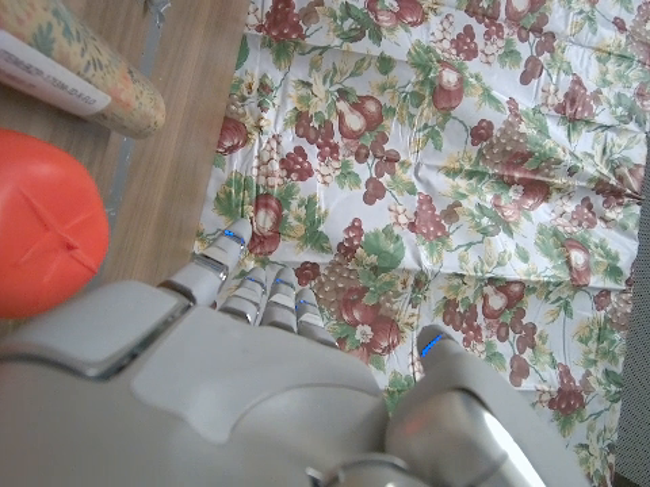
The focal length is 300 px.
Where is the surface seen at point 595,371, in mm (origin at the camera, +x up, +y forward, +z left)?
(-244, 593, -556)

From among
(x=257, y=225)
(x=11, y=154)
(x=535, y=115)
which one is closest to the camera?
(x=11, y=154)

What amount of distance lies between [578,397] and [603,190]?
0.397 metres

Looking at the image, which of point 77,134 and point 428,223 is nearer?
point 77,134

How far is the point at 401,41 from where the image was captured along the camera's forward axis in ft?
1.772

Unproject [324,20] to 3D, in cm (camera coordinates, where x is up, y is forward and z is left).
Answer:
(35.5, 53.2, 0.0)

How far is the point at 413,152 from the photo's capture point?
0.575m

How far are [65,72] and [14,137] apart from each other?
0.106 feet

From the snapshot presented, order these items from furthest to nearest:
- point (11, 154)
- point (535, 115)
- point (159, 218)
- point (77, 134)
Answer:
point (535, 115)
point (159, 218)
point (77, 134)
point (11, 154)

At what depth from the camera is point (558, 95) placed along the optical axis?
0.612 meters

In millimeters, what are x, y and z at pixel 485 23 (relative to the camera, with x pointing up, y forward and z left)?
(399, 595, -316)

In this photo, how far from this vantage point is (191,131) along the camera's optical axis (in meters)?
0.377

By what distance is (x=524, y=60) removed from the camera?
0.605 meters

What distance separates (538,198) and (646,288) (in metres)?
0.983

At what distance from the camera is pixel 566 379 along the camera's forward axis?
572 millimetres

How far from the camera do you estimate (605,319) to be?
60.2 cm

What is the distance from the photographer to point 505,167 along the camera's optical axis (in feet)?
1.936

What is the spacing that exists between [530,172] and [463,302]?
0.916 ft

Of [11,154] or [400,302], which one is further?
[400,302]

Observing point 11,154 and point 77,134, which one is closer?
point 11,154

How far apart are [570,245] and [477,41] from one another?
42.1cm

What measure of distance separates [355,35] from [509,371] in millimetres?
635

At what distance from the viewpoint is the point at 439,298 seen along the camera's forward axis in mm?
550
